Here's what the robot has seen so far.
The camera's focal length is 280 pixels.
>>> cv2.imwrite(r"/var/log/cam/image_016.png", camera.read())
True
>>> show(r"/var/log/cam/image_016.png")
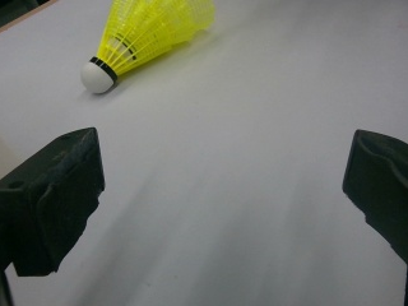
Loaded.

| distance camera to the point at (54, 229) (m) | 0.070 |
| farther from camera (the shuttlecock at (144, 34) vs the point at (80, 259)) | shuttlecock at (144, 34) |
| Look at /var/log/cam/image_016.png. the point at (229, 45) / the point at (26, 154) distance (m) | 0.197 |
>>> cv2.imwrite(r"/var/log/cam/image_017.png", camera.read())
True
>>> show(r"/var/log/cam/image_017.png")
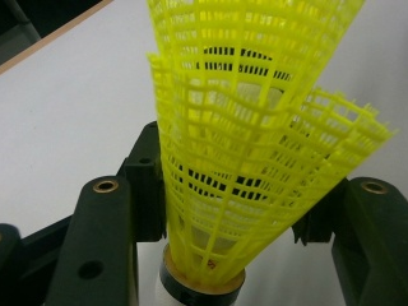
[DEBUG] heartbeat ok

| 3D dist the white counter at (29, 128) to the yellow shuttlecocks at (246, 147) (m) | 0.266 |
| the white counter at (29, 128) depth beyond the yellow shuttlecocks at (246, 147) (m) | 0.201 |
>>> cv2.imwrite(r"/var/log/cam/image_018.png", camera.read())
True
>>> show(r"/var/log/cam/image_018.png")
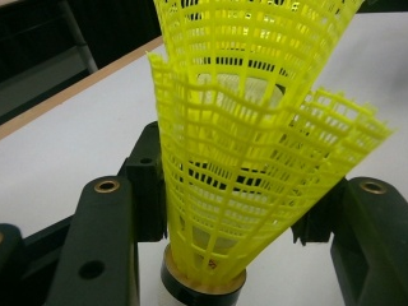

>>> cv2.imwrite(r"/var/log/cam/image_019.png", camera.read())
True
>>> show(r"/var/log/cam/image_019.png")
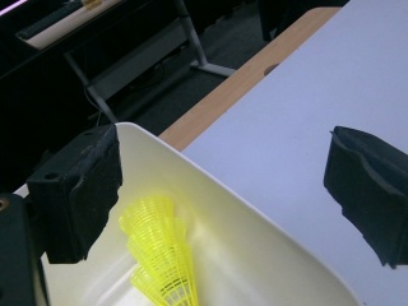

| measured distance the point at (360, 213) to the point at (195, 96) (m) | 1.761 |
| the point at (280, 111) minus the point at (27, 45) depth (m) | -0.718 |
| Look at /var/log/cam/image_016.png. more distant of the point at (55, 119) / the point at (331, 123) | point at (55, 119) |
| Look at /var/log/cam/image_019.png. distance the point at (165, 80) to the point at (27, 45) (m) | 1.068 |
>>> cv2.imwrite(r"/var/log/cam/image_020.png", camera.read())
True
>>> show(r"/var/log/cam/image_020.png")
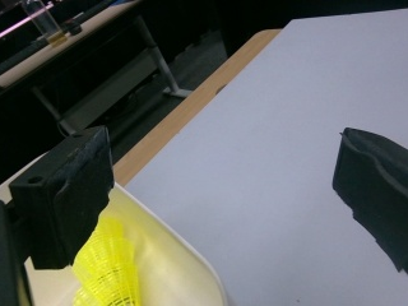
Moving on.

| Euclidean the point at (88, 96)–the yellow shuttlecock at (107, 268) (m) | 1.582 |
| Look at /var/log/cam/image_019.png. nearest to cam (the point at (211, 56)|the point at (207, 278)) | point at (207, 278) |
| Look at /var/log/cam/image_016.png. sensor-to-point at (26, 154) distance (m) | 0.203 |
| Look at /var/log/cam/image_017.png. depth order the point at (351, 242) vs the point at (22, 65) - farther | point at (22, 65) |
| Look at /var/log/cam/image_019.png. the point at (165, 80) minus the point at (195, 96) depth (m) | 0.307 |
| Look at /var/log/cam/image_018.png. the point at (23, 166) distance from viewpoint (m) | 0.304 |
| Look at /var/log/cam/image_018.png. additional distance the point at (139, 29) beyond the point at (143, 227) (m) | 1.938 |
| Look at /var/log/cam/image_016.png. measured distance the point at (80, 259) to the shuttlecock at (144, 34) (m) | 0.184 |
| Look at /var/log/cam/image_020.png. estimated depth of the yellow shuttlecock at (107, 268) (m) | 0.274 |
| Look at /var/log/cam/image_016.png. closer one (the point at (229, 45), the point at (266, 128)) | point at (266, 128) |
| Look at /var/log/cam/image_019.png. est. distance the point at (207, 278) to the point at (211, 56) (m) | 1.990 |
